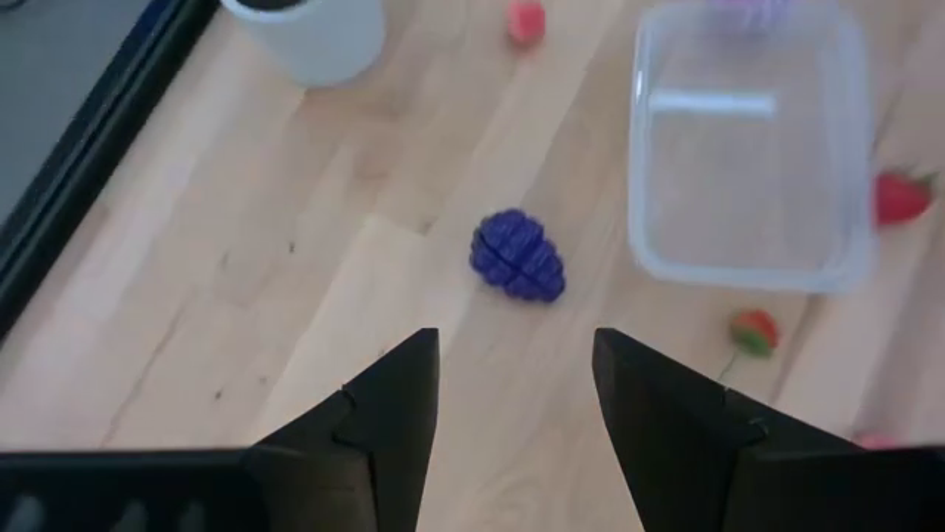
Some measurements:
(1) Scanning the image left to right, which of the small red fruit near (904, 191) or the purple berry-shaped toy fruit near (513, 257) would the arm reach last?
Solution: the small red fruit
(2) To pass between the small red fruit near (904, 191) and the purple berry-shaped toy fruit near (513, 257) without going around either, which side of the small red fruit near (904, 191) should the fingers skim past, left or right?
Solution: left
